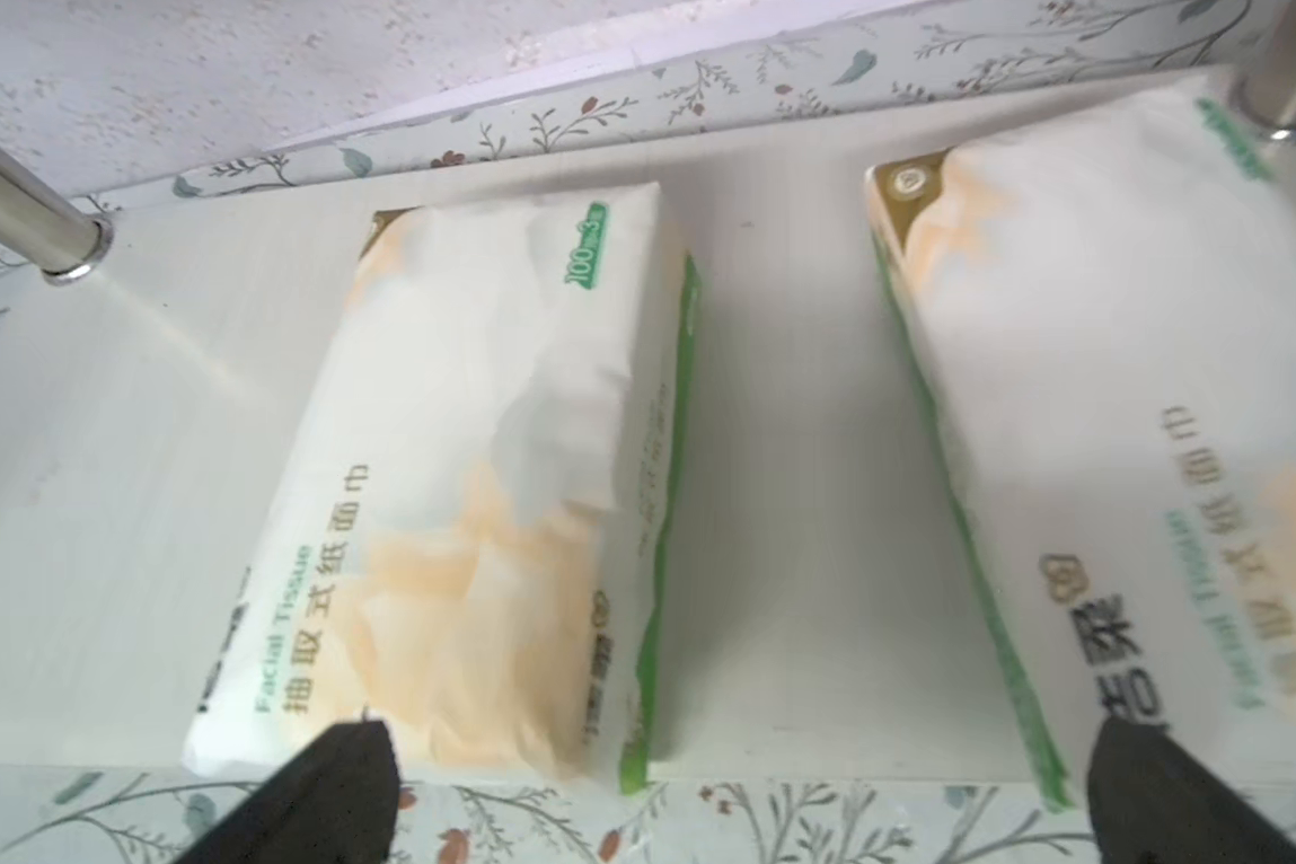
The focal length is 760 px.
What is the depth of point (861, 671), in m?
0.188
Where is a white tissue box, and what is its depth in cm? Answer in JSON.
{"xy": [460, 563], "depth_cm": 15.3}
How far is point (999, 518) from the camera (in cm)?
14.3
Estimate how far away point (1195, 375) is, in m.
0.147
